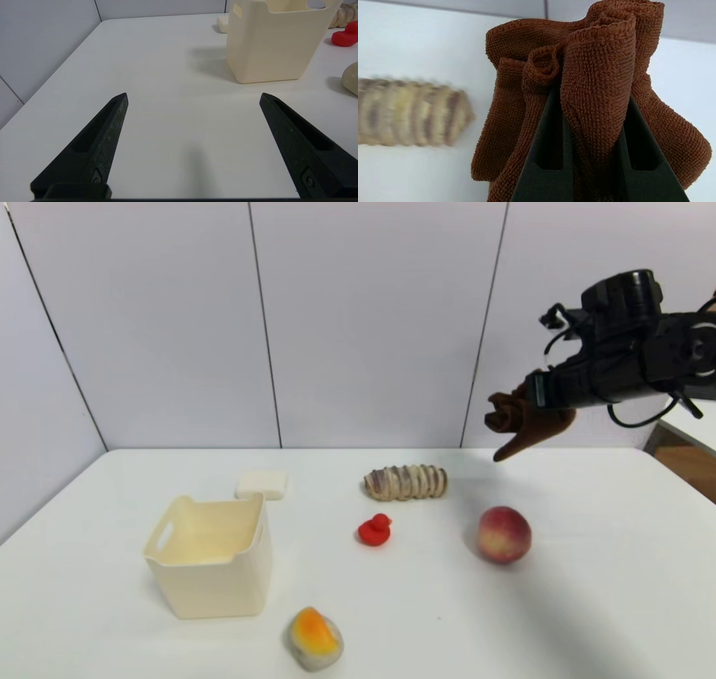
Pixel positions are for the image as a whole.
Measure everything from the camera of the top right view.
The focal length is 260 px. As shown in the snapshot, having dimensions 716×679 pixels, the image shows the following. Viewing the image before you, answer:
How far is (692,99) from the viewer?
30.5 cm

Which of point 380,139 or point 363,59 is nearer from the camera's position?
point 380,139

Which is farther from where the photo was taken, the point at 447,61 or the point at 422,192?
the point at 447,61

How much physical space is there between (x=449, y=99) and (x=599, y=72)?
237mm

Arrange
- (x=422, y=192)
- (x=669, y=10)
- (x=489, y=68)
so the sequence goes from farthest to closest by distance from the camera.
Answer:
(x=489, y=68)
(x=422, y=192)
(x=669, y=10)

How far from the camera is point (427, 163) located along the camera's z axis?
0.308 m

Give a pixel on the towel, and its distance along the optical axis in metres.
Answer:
(602, 69), 0.077 metres

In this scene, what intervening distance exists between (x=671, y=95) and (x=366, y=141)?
0.349m

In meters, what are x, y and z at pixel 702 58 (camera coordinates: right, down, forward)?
(0.214, -0.055, 0.318)

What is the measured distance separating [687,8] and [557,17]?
14.6 cm

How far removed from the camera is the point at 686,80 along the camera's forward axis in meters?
0.312

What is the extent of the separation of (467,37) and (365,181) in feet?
0.658

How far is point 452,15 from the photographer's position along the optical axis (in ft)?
1.166

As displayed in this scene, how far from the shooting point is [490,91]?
1.069 feet

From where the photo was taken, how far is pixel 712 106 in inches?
11.85

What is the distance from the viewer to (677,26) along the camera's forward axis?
0.299 meters

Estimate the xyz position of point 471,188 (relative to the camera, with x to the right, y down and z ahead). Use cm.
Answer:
(-7.1, 9.6, 29.8)

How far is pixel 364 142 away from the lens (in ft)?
0.969
